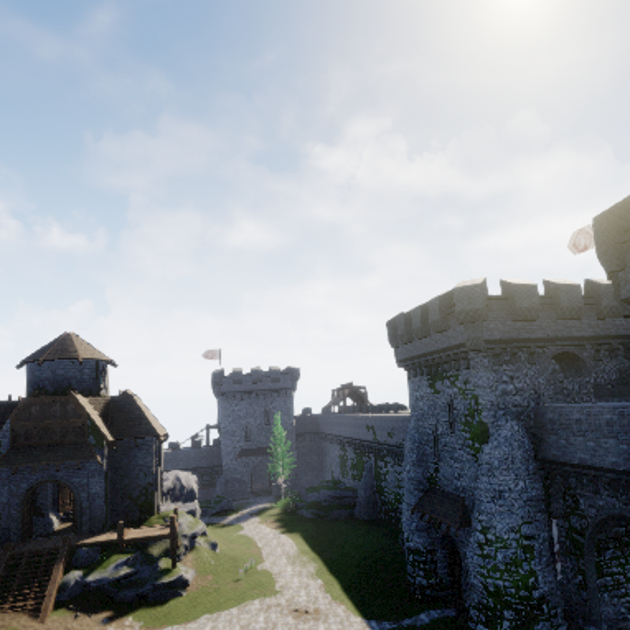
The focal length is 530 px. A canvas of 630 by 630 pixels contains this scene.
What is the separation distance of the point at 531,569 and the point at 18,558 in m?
28.6

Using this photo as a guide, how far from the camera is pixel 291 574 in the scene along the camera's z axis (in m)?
35.4

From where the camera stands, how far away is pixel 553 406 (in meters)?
23.7

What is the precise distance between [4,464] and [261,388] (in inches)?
1606

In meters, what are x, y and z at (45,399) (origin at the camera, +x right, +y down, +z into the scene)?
(-17.32, 5.73, 35.67)

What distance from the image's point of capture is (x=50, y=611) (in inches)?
1091

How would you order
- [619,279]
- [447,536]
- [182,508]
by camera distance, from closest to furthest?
[619,279] < [447,536] < [182,508]

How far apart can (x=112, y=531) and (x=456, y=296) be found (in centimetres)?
2675

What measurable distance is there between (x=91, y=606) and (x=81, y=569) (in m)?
2.42

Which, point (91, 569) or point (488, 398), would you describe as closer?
point (488, 398)

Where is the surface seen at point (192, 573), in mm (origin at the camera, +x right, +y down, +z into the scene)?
(-7884, 16962, 34182)

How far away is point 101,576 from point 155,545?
5791 millimetres

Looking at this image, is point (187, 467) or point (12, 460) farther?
point (187, 467)

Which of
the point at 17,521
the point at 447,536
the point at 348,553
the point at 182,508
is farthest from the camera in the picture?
the point at 182,508

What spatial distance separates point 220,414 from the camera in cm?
7308

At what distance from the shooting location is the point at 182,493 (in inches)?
1809

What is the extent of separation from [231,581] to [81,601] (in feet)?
30.6

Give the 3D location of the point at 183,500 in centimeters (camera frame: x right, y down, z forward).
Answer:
(-1111, 1620, 4566)

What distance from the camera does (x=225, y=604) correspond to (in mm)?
30761

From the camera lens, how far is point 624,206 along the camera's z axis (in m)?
15.6

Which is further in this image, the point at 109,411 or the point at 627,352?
the point at 109,411

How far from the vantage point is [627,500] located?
19.8 m

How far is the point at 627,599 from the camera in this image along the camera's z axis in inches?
860
